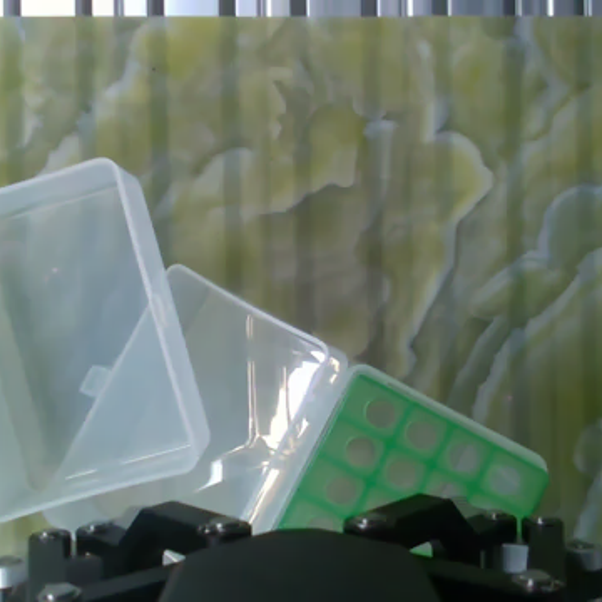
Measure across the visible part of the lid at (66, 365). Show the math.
Actual size ≈ 13.5 cm
Edge pixels: (17, 184), (101, 492)
Size in the image = √((101 − 17)² + (492 − 184)²) = 319 px
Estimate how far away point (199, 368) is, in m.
0.418
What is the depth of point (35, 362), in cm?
42.1
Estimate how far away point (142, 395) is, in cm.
33.6
